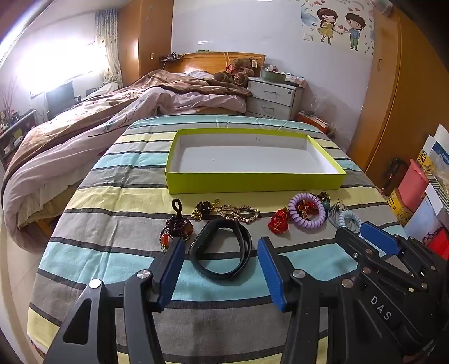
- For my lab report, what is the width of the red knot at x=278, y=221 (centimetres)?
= 2.1
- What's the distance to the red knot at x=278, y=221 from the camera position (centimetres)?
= 18.8
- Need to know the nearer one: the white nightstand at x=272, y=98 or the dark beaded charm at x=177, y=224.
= dark beaded charm
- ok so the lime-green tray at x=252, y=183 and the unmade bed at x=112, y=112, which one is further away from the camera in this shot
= unmade bed
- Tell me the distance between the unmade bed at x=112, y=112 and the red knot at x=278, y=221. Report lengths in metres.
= 0.965
